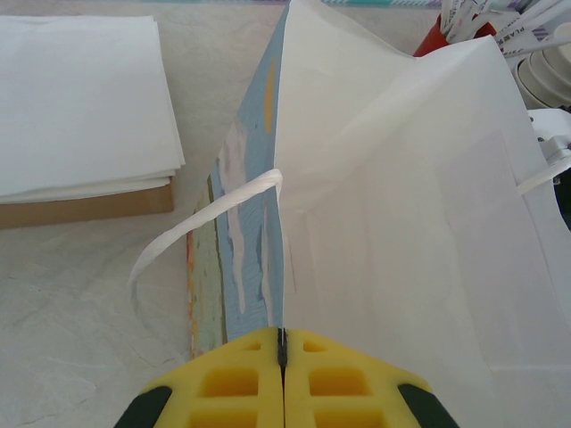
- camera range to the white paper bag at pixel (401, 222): 23.2 centimetres
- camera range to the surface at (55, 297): 31.8 centimetres
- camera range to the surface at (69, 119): 32.6 centimetres
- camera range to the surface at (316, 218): 32.1 centimetres
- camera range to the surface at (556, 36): 36.6 centimetres
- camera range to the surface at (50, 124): 32.0 centimetres
